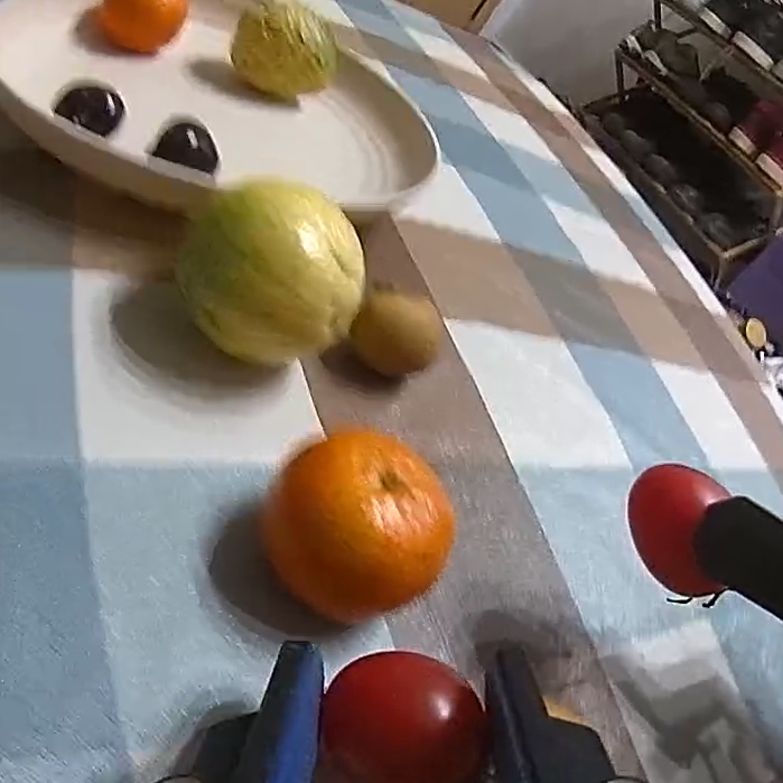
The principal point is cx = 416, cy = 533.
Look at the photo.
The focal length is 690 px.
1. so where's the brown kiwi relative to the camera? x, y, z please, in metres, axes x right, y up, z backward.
(-0.002, 0.045, -0.199)
